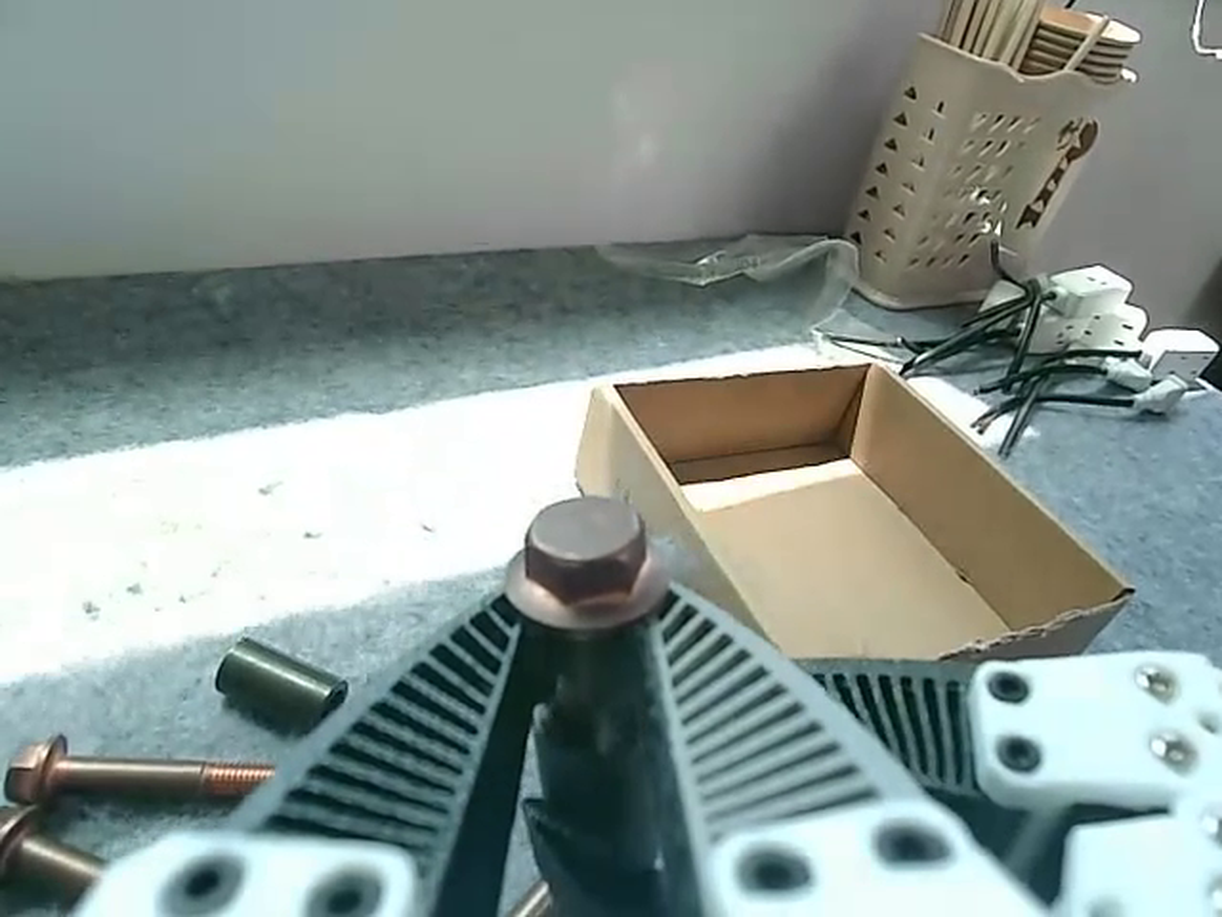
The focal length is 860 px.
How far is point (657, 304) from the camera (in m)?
0.515
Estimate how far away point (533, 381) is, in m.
0.427
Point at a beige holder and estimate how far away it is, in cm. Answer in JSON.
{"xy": [982, 144], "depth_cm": 52.4}
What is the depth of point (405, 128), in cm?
45.3
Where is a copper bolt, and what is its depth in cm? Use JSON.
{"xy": [44, 772], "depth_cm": 21.9}
